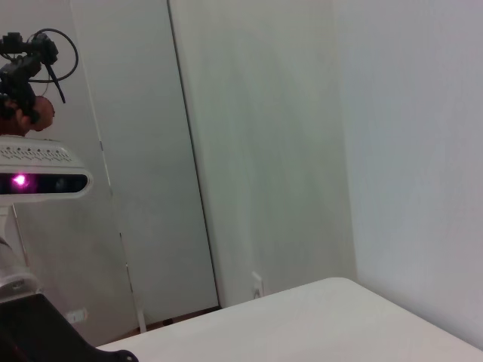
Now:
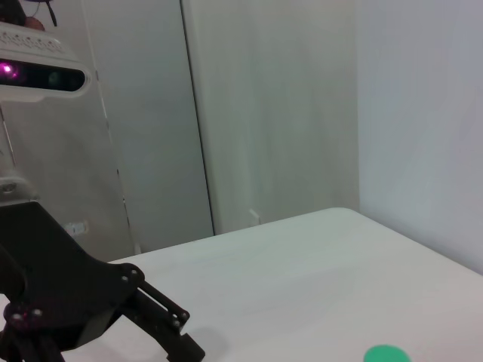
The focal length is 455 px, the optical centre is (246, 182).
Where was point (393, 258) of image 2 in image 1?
[389, 331]
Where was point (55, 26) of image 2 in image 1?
[63, 102]
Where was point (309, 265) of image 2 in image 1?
[307, 342]
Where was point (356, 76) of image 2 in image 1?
[343, 153]
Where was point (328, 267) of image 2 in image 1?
[326, 343]
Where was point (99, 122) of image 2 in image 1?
[102, 189]
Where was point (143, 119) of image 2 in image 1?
[146, 184]
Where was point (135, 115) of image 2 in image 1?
[138, 181]
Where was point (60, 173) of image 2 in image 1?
[64, 240]
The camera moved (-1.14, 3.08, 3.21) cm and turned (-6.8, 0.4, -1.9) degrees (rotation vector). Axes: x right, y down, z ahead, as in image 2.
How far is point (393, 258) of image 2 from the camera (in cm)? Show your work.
Same point in image 1: (389, 331)
Lens distortion: small
With the camera's turn undone = (389, 331) rotated by (6.8, -0.4, 1.9) degrees = (377, 277)
Parallax in y = 277 − 258 = 19 px
Pixels from centre = 277 − 182 = 95 px
Depth = (focal length × move down − pixels from centre × move ahead) ÷ parallax = (455 × 3.08 − 95 × 3.21) ÷ 19 = (1401.4 − 304.95) ÷ 19 = 1096.45 ÷ 19 = 57.7 cm
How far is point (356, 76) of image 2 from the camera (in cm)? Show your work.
Same point in image 1: (343, 153)
Lens distortion: small
With the camera's turn undone = (343, 153) rotated by (6.8, -0.4, 1.9) degrees = (343, 101)
Parallax in y = 101 − 76 = 25 px
Pixels from centre = 101 − 182 = -81 px
Depth = (focal length × move down − pixels from centre × move ahead) ÷ parallax = (455 × 3.08 − (-81) × 3.21) ÷ 25 = (1401.4 − (-260.01)) ÷ 25 = 1661.41 ÷ 25 = 66.5 cm
